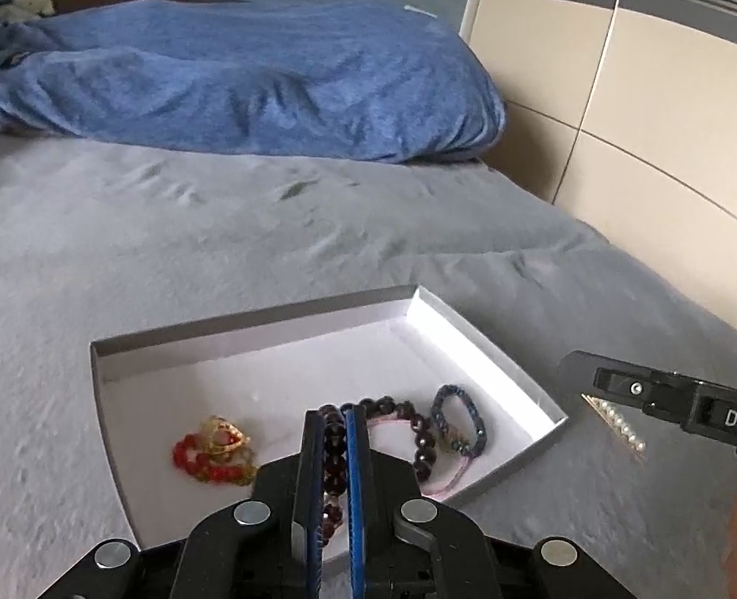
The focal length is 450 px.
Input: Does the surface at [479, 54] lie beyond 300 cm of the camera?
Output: no
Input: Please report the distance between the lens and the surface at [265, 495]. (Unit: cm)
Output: approximately 8.3 cm
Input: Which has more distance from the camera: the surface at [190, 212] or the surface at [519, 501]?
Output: the surface at [190, 212]
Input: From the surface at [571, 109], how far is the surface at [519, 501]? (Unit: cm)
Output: approximately 160.5 cm
